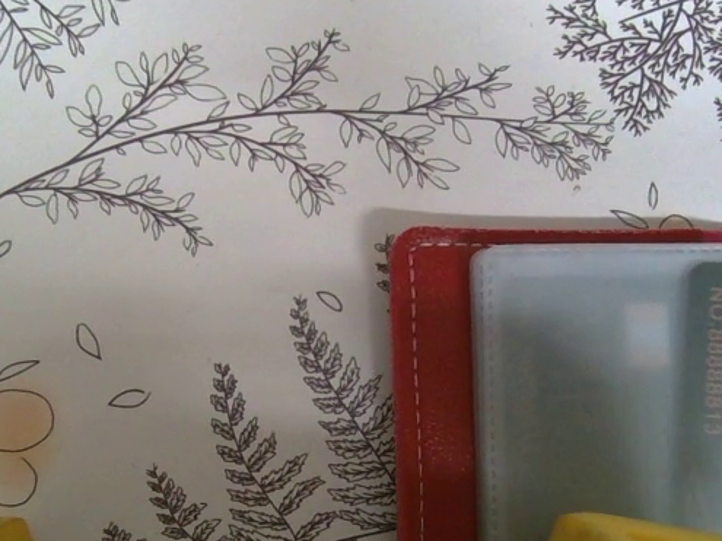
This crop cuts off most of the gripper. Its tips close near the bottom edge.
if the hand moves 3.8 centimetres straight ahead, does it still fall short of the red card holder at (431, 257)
no
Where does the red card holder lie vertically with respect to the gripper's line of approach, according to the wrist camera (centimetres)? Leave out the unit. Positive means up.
4.1
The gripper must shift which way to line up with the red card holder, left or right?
right
